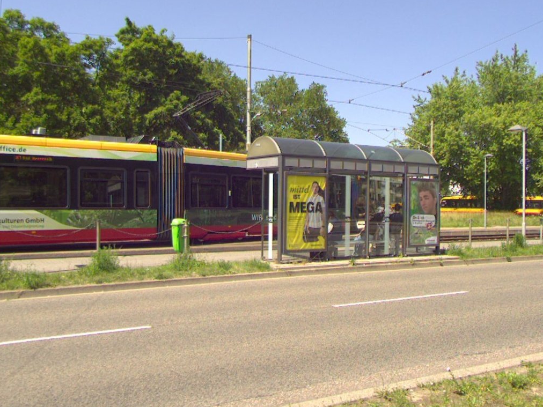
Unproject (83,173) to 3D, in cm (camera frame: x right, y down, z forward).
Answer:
(-611, -93, 1680)

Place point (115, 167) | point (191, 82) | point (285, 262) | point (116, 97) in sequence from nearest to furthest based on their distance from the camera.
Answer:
point (285, 262), point (115, 167), point (116, 97), point (191, 82)

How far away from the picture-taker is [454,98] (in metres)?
69.6

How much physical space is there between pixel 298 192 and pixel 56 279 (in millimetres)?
5920

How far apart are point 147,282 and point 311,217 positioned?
464 centimetres

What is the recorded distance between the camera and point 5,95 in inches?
1403

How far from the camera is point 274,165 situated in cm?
1263

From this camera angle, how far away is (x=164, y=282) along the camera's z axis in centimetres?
1029

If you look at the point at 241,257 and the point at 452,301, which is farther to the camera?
the point at 241,257

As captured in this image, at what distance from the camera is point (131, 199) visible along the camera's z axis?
16913 millimetres

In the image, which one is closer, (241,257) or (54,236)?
(241,257)

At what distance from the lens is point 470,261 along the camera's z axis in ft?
48.6

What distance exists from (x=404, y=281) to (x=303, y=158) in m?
3.82

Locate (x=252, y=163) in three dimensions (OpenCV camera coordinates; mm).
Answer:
(-495, -967, 13407)

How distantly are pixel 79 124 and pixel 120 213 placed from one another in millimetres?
21073

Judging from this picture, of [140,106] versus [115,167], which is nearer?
[115,167]

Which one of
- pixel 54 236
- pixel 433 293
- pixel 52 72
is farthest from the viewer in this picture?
pixel 52 72

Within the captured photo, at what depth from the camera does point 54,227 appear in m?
15.5

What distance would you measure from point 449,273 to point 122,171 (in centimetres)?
1024

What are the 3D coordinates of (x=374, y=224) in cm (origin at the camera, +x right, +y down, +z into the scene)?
(281, 56, 1469)

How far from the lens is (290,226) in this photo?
12.7 m

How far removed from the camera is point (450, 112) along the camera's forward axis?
69250 mm

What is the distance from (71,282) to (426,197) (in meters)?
10.1
